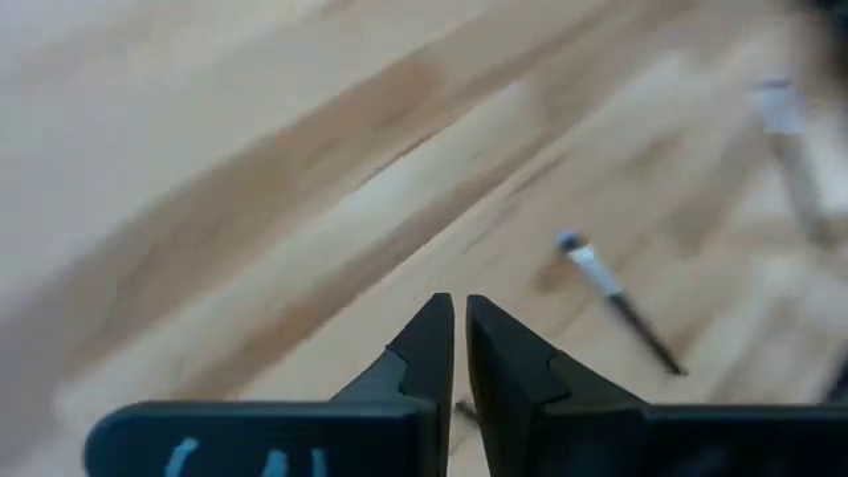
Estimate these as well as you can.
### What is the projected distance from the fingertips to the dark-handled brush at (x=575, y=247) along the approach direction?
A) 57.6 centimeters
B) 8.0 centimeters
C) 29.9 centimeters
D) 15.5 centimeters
D

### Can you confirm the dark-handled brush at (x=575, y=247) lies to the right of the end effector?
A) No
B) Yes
B

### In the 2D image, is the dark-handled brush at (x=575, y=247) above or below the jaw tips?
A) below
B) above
B

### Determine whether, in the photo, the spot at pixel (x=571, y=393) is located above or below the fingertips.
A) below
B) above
A

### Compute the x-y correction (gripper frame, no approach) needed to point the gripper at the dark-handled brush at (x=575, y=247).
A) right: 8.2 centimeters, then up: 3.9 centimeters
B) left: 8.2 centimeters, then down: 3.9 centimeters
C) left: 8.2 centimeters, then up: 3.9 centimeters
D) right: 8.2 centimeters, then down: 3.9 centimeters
D

